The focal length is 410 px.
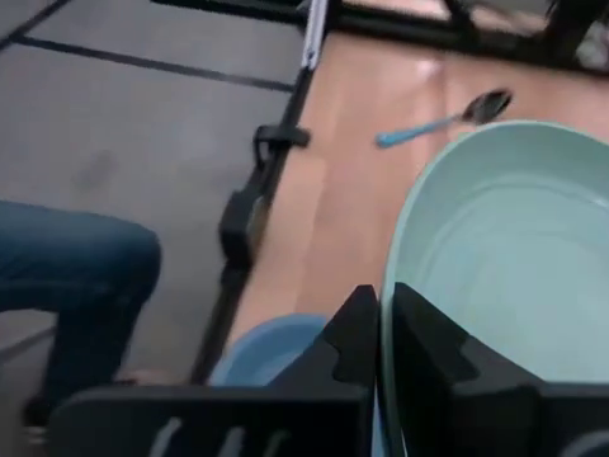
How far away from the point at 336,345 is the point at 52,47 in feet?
7.784

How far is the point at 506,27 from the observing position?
646mm

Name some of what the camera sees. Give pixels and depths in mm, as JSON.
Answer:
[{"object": "spoon", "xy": [448, 117], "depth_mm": 528}]

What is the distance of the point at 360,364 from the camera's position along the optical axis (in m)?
0.063

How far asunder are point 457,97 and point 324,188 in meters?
0.268

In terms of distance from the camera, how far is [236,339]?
0.330 meters

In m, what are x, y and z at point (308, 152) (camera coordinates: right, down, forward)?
(0.006, -0.087, 0.474)

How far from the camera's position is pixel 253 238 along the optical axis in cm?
34.7

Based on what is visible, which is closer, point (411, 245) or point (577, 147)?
point (411, 245)

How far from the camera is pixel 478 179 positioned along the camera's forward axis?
0.523 ft

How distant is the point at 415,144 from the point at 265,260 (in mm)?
244

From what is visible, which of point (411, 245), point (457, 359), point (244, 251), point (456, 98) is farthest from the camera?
point (456, 98)

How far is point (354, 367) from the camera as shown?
62mm

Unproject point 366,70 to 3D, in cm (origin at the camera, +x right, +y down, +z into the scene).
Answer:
(9.1, -23.2, 59.5)

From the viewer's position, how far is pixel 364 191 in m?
0.438

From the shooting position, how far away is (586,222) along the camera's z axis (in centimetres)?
16.6

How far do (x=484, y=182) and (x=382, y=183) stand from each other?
0.941 ft
